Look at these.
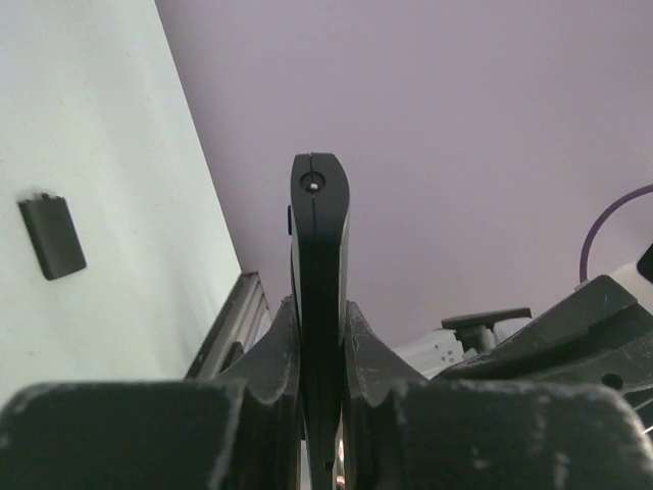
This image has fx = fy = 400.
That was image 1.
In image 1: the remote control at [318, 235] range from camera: 8.5 cm
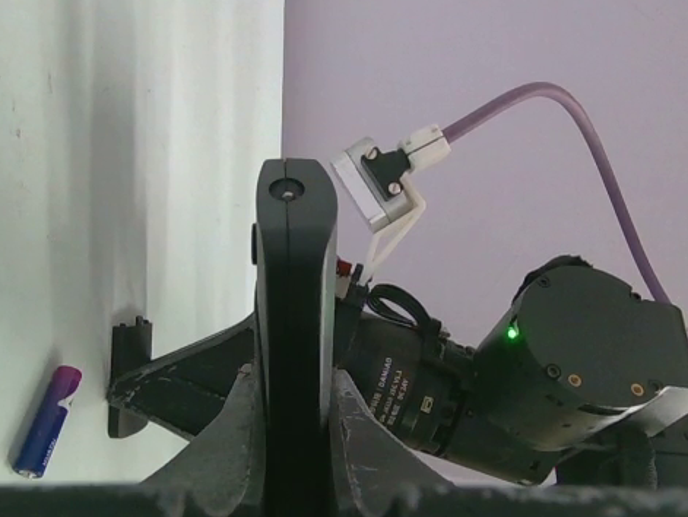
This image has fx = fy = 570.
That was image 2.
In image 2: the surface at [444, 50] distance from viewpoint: 76.6 cm
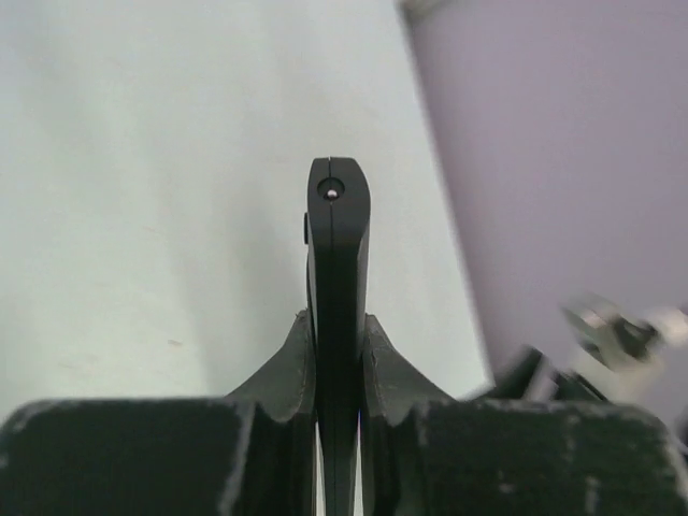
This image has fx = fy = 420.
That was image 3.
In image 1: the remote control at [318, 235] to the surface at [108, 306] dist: 30.9 cm
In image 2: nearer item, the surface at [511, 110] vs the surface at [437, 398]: the surface at [437, 398]
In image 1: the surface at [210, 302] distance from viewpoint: 55.0 cm
